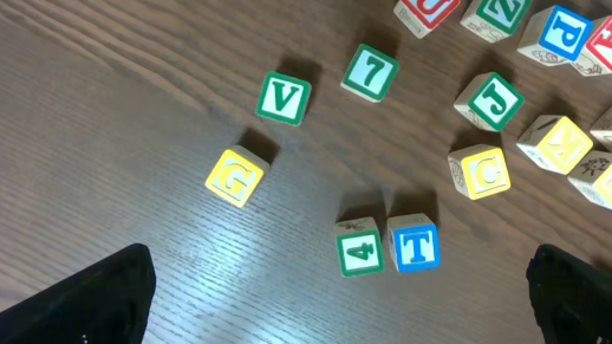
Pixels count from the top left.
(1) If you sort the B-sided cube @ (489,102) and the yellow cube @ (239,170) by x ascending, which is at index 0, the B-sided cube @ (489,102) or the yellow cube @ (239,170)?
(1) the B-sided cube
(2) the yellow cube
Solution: (2)
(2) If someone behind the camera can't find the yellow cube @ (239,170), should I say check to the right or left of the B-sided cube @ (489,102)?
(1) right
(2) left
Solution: (2)
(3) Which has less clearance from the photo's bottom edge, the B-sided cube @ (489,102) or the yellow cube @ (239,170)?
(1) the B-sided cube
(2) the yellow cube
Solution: (2)
